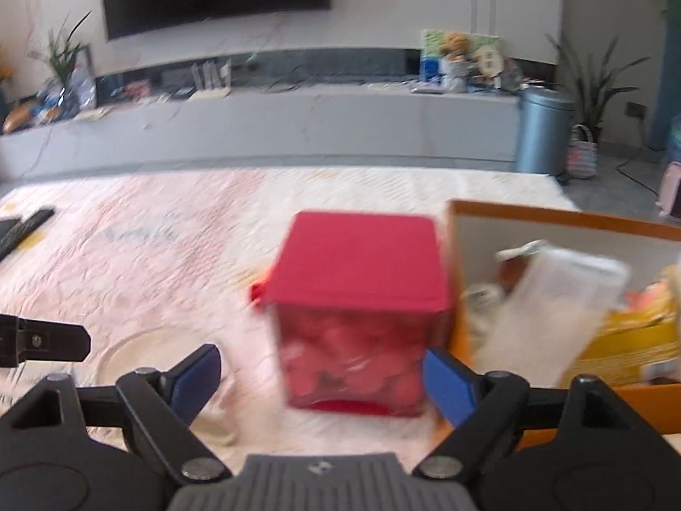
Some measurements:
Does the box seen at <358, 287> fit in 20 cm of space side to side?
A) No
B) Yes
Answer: B
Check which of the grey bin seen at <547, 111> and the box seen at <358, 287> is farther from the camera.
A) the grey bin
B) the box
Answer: A
